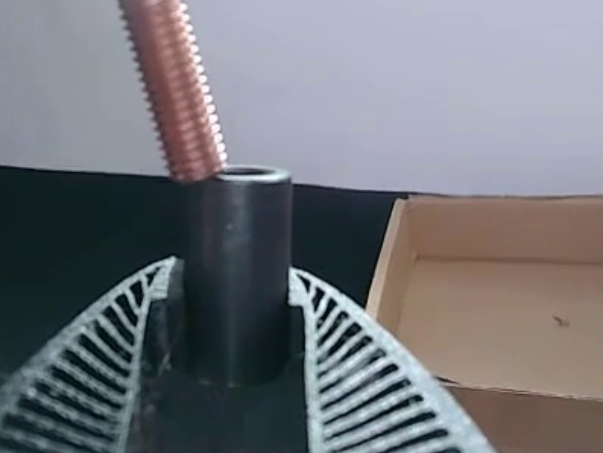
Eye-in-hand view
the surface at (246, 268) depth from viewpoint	12.2cm
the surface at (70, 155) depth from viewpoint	60.7cm
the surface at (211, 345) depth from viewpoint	12.6cm
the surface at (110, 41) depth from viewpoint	53.5cm
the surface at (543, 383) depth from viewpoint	31.6cm
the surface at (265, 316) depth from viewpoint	12.6cm
